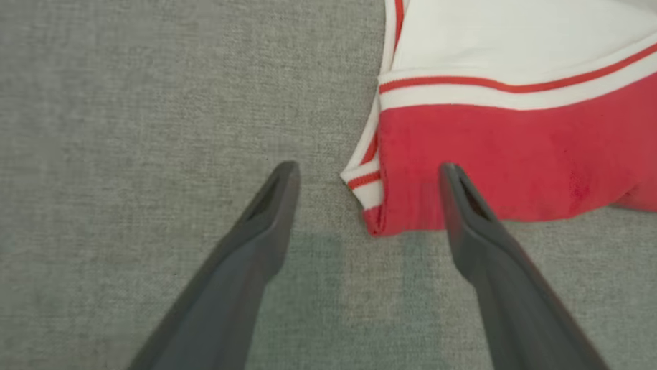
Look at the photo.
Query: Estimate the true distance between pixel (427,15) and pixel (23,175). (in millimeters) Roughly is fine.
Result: around 158 millimetres
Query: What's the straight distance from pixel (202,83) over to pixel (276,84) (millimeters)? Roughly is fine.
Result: around 26 millimetres
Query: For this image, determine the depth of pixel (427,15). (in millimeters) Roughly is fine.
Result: around 139 millimetres
